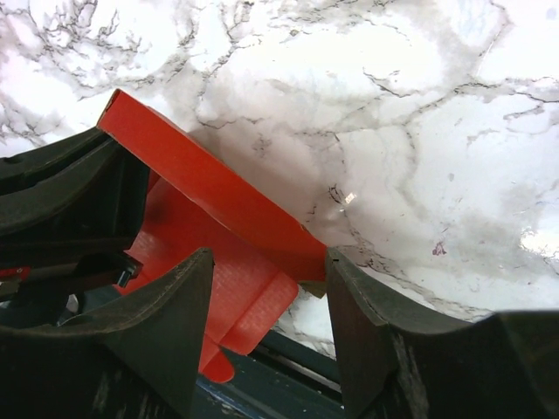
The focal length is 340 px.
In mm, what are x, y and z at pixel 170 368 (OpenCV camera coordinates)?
(-30, 43, 93)

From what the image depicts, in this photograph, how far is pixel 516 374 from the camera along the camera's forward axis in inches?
1.31

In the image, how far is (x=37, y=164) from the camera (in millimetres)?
169

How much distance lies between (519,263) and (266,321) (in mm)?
148

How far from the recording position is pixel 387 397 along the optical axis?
66 mm

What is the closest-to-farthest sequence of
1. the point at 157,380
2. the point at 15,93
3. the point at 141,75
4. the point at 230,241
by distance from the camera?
1. the point at 157,380
2. the point at 230,241
3. the point at 141,75
4. the point at 15,93

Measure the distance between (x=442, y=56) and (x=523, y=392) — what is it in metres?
0.181

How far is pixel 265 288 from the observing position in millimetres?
223

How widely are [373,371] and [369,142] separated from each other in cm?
15.3

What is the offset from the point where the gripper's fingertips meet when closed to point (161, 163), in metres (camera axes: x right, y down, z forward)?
(-0.055, -0.044, 0.023)

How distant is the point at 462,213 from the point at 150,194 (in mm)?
205

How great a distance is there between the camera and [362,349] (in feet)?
0.268

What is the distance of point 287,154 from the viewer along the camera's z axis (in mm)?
229

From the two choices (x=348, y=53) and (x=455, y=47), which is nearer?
(x=455, y=47)

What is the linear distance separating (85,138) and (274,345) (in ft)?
0.673

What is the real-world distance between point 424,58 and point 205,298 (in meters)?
0.161

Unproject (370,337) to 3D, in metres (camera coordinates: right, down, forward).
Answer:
(0.019, 0.027, 0.074)

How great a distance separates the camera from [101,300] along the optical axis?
0.374m

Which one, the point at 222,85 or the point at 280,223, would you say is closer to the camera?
the point at 280,223

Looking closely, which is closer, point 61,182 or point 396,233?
point 61,182

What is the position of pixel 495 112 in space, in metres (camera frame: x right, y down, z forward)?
(0.107, -0.050, 0.169)

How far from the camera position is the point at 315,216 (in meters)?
0.231

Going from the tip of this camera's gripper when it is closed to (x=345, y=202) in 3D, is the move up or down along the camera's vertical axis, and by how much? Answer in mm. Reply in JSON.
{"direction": "up", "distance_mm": 26}

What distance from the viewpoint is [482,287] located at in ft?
0.632

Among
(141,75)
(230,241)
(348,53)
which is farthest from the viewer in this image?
(141,75)

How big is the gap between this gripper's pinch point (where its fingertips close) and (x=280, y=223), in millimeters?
20

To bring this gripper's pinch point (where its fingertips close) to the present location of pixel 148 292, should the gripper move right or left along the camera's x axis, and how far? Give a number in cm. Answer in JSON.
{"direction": "left", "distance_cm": 3.1}
